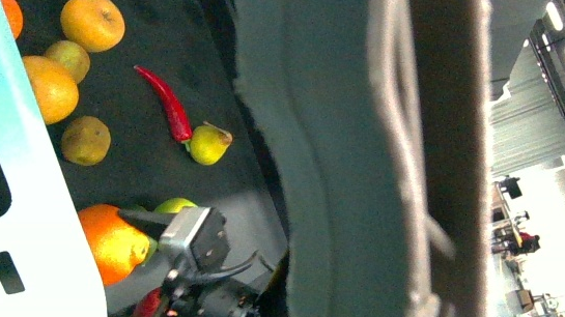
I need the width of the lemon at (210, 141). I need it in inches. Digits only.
2.4

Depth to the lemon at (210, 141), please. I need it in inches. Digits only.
29.0

